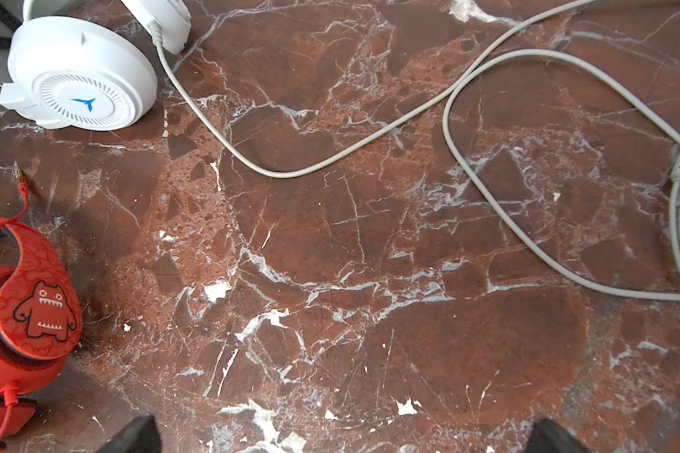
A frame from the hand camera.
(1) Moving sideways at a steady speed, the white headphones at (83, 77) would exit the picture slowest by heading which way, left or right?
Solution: Right.
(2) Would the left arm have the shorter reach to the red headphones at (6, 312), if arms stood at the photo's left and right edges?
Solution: Yes.
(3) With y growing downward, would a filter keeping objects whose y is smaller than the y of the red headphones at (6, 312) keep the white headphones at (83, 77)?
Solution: Yes.
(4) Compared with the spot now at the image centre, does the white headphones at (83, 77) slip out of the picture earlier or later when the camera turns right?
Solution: Earlier.
